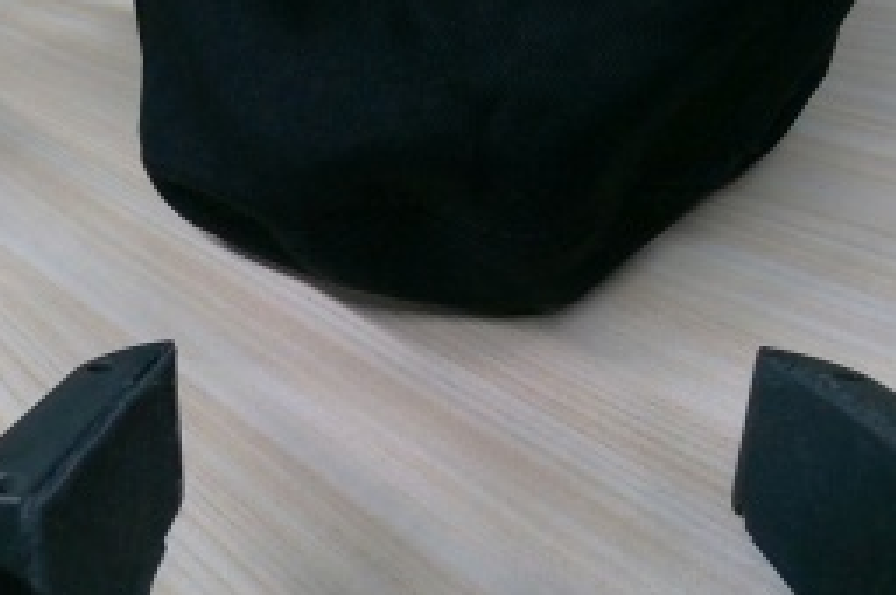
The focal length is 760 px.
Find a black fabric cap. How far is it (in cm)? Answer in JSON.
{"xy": [460, 89], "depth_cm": 13.5}
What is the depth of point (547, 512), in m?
0.142
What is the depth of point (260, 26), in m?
0.150
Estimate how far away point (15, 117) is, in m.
0.280
